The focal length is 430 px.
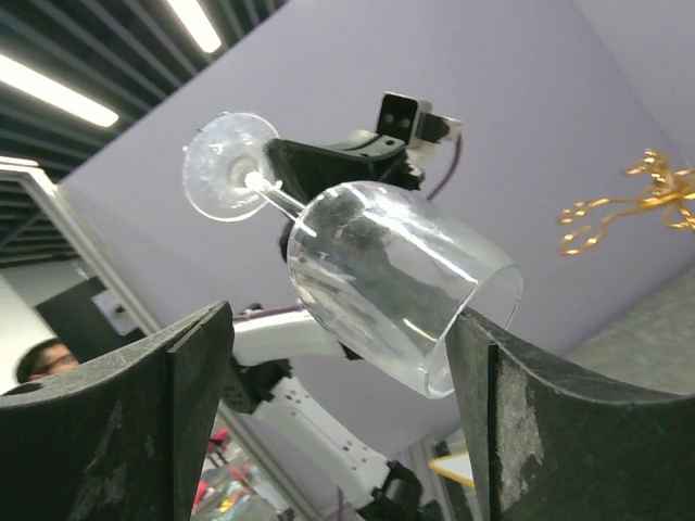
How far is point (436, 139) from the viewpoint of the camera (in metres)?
0.367

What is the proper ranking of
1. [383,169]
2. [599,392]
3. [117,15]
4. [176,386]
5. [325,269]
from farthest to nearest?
1. [117,15]
2. [383,169]
3. [325,269]
4. [176,386]
5. [599,392]

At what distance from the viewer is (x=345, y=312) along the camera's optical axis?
0.169m

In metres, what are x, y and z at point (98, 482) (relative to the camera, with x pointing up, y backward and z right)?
(-0.036, -0.068, -0.041)

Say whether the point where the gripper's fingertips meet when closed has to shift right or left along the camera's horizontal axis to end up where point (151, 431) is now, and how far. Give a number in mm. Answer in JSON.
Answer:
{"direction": "left", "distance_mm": 37}

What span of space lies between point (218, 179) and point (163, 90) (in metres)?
3.636

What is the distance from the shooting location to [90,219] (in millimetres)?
856

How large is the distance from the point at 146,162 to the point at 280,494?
0.720m

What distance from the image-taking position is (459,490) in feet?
2.282

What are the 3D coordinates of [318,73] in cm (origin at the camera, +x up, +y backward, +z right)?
(35.1, -80.9, -7.0)

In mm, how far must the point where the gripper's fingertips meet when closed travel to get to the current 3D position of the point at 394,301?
18

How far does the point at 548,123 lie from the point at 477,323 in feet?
2.689

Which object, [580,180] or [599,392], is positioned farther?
[580,180]

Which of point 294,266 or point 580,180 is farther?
point 580,180

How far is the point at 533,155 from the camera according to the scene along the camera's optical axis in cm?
82.0

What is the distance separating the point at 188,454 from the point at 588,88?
3.044 feet

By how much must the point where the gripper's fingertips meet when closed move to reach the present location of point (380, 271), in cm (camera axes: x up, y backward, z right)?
(1.1, -1.1, 1.2)

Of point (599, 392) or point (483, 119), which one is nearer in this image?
point (599, 392)

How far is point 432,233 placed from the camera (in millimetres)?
163

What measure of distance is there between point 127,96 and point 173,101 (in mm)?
2776

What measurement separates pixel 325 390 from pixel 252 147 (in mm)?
704

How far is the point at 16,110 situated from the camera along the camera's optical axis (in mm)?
2562

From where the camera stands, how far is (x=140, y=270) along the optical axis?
862 mm

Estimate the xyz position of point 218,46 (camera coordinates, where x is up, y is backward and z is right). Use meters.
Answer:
(1.589, -3.184, -1.029)

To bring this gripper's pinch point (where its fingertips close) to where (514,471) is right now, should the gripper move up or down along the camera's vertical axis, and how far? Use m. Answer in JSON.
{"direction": "down", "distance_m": 0.028}

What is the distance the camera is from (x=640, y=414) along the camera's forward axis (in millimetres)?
51

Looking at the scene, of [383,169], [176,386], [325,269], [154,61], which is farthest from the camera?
[154,61]
